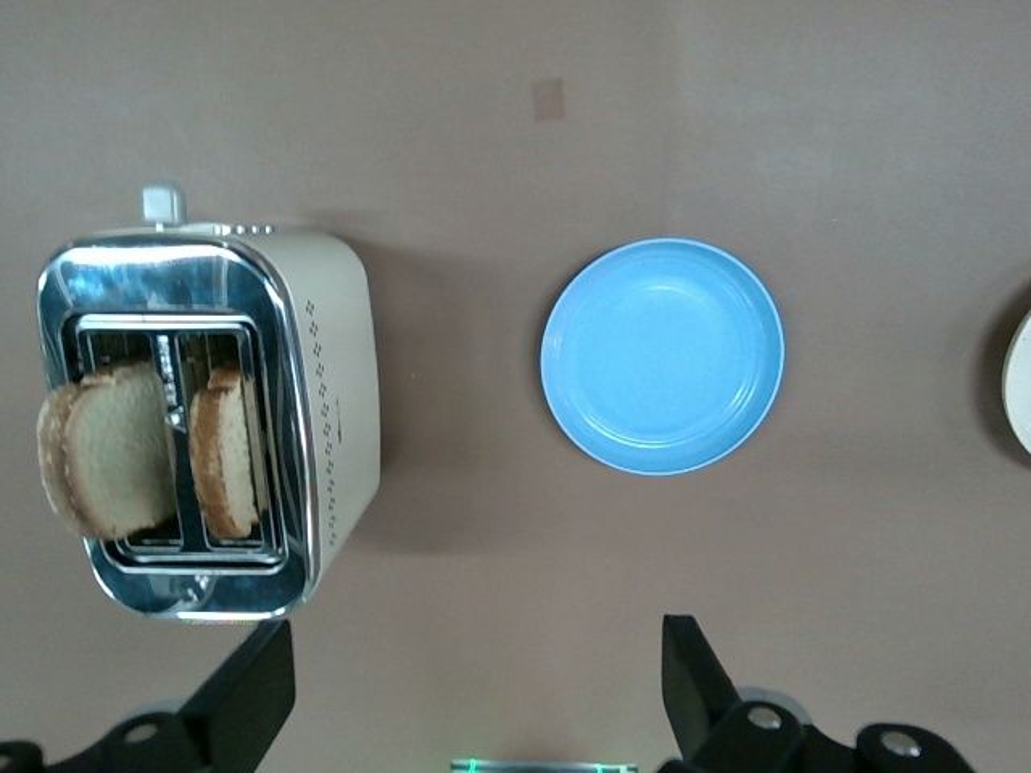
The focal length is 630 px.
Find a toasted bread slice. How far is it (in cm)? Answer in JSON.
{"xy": [219, 446], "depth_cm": 33.9}
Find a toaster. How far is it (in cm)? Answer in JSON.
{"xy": [184, 297], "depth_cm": 34.9}
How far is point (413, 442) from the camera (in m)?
0.56
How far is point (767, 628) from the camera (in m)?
0.60
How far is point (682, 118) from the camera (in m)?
0.49
